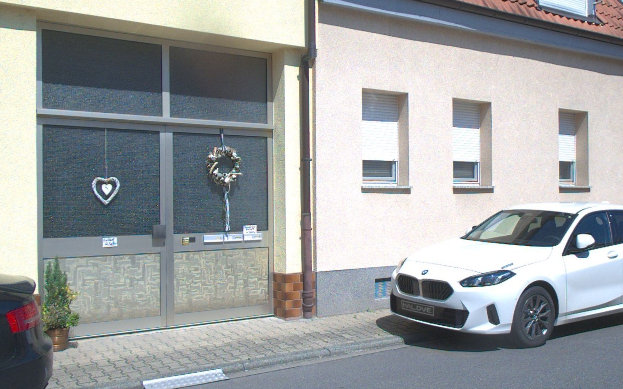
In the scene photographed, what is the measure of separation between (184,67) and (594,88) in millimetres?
7655

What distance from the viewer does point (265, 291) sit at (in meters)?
8.54

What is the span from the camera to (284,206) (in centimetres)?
854

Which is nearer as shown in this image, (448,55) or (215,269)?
(215,269)

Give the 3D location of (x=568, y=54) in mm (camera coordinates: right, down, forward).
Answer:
(4442, -2309, 11342)

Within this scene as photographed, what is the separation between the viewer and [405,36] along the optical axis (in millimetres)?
9380

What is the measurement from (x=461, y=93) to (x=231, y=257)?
430 cm

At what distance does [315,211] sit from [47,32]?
12.2 feet

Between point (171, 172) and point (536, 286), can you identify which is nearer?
point (536, 286)

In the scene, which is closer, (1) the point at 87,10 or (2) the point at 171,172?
(1) the point at 87,10

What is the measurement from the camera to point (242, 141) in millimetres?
8714

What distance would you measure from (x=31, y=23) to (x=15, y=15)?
155 mm

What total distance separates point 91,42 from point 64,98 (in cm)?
66

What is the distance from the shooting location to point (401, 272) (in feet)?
25.2

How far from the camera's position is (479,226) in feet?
28.5

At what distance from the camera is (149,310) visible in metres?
7.68

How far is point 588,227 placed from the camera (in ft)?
27.0

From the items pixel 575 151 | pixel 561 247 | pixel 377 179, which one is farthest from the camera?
pixel 575 151

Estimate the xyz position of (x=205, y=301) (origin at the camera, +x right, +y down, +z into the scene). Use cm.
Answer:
(-128, 123, 807)

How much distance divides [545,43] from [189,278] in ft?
22.9

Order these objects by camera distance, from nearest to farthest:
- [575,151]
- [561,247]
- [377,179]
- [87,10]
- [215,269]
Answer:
[87,10], [561,247], [215,269], [377,179], [575,151]

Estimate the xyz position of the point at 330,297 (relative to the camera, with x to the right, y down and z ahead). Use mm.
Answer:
(244, 1274, 8657)

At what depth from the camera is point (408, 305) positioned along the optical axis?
24.4 ft
